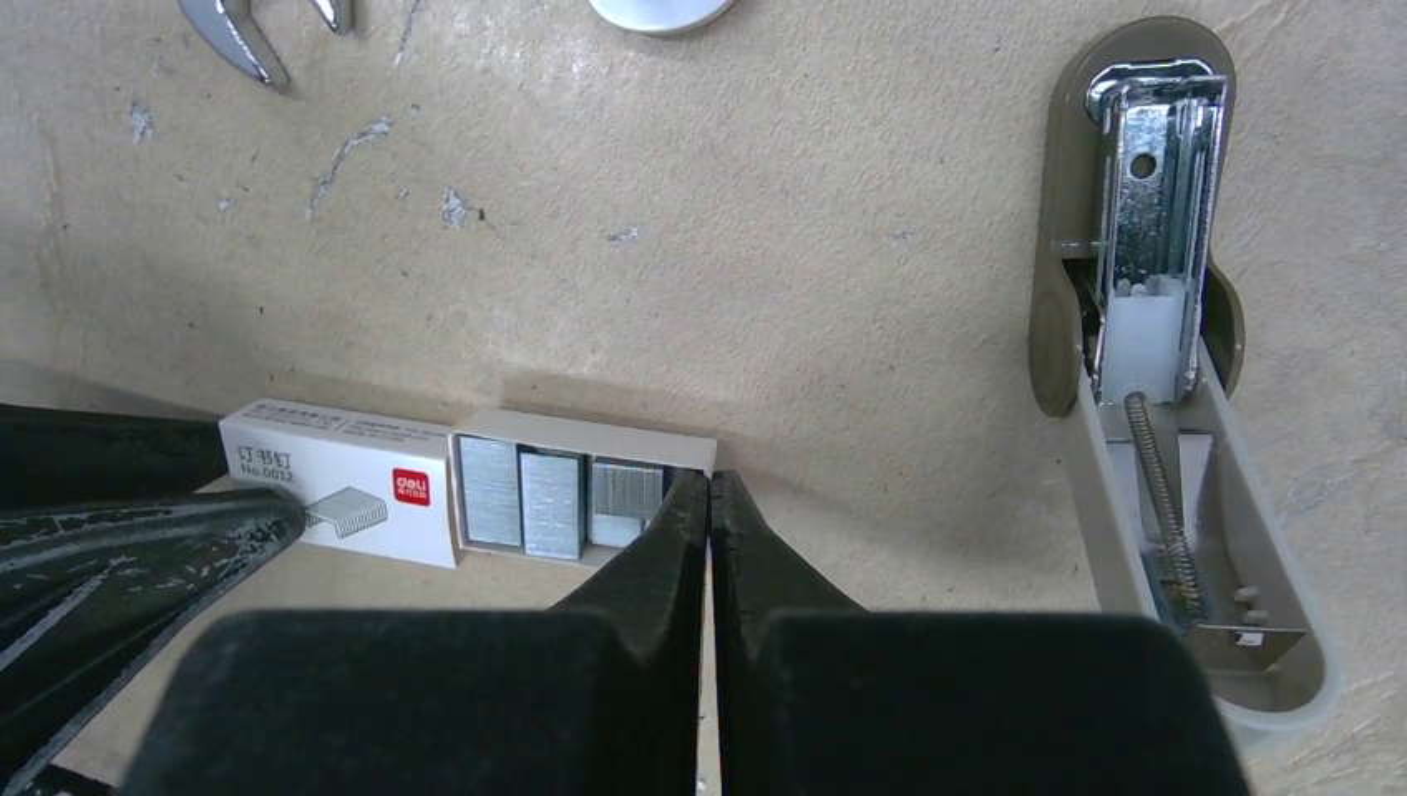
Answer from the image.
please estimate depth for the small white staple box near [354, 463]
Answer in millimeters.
157

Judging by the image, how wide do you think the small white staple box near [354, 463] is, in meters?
0.03

